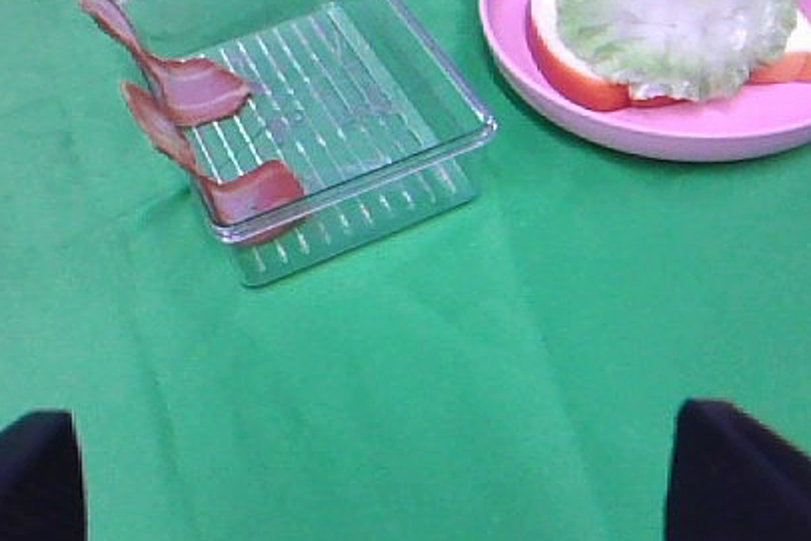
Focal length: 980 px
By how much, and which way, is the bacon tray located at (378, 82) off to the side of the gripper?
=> Right 1.0 centimetres.
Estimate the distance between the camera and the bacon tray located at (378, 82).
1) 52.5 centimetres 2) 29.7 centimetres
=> 1) 52.5 centimetres
